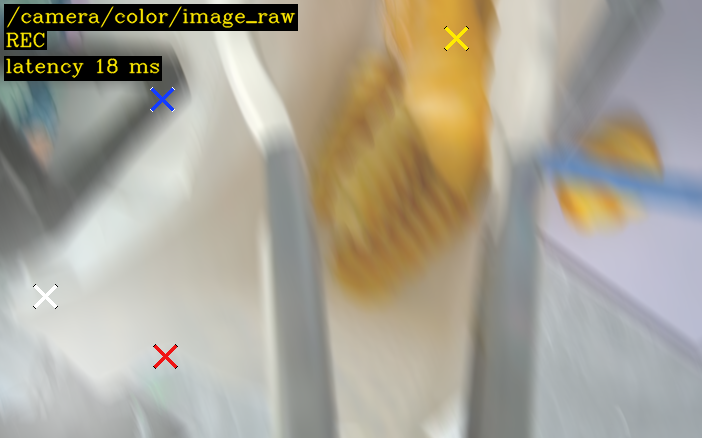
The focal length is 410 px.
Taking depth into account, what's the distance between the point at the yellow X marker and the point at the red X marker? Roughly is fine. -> I get 9 inches.
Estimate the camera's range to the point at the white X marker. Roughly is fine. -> 6 inches or so.
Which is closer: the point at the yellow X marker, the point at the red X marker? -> It's the point at the red X marker.
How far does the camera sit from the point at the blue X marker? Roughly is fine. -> About 7 inches.
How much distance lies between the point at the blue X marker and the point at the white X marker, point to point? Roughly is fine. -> Estimated: 3 inches.
